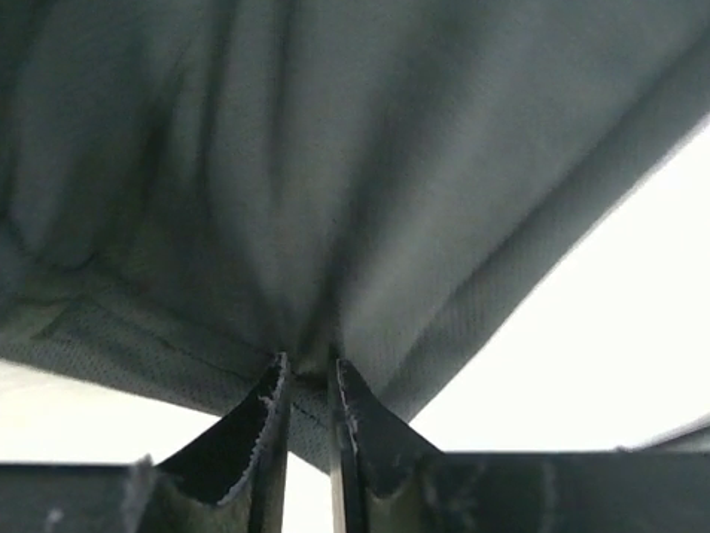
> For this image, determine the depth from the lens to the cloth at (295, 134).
4.7 in.
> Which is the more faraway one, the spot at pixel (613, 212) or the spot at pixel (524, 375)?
The spot at pixel (524, 375).
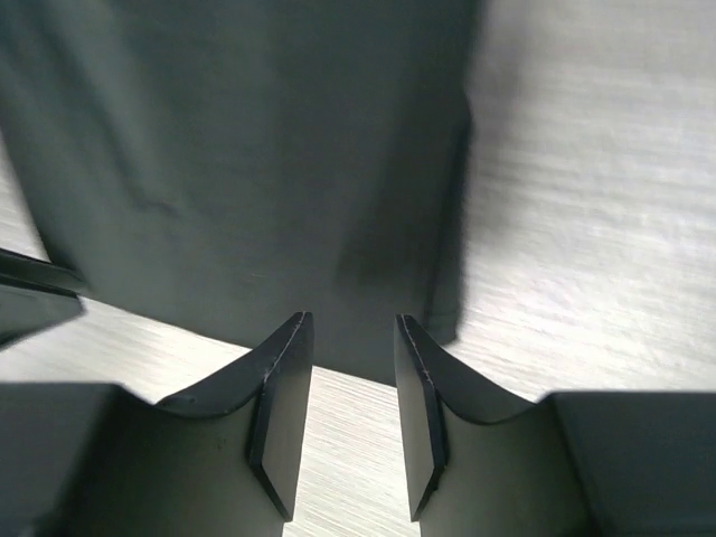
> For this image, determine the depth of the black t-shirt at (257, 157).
7.2 in.
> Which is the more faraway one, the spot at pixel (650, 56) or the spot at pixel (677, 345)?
The spot at pixel (677, 345).
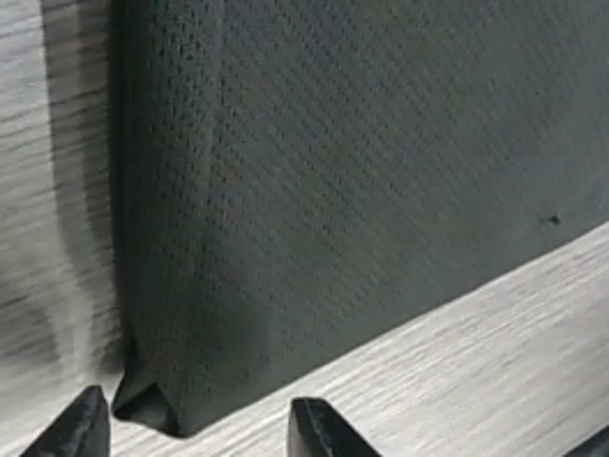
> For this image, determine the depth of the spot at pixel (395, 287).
7.5 in.
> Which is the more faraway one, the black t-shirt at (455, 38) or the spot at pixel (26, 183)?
The black t-shirt at (455, 38).
